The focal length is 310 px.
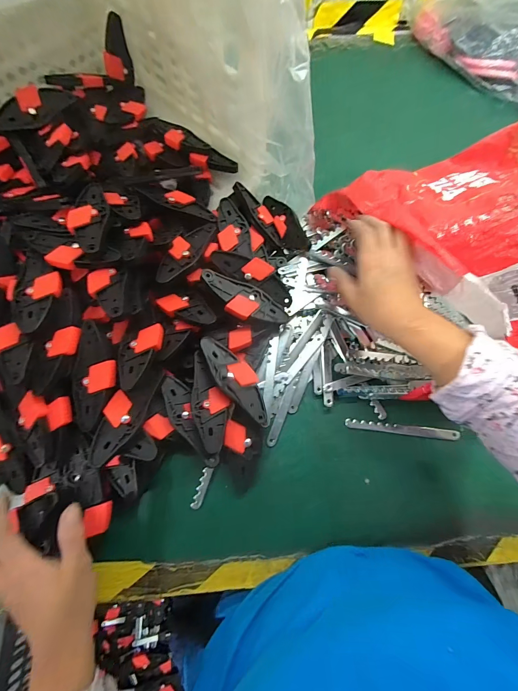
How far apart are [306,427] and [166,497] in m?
0.197

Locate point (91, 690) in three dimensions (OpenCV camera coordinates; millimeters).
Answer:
(-149, 306, 270)

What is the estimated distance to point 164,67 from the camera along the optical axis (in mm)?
483

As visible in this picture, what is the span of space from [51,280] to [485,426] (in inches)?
19.90

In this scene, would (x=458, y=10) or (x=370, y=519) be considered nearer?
(x=370, y=519)

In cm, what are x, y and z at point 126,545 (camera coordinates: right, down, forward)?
(-15.3, 23.2, 35.4)

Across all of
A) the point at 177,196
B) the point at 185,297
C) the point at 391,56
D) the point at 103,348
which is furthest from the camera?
the point at 391,56

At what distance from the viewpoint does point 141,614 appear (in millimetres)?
786

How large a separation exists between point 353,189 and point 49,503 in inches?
21.08

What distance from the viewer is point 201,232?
43.7cm

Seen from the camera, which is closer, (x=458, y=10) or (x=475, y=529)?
(x=475, y=529)

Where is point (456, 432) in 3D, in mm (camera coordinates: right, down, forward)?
(265, 117, 408)

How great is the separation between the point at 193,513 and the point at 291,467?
13.3 cm

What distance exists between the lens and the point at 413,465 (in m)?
0.390

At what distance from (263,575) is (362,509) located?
5.54 inches

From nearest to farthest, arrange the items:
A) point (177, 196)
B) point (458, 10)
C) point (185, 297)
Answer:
point (185, 297), point (177, 196), point (458, 10)

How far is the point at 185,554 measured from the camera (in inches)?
14.14

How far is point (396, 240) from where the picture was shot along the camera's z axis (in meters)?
0.360

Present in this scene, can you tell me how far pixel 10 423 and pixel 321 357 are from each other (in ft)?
1.315

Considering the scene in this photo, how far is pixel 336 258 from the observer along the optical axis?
1.539 feet

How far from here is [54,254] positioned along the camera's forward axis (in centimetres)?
37.7

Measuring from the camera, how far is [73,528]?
30.1 cm
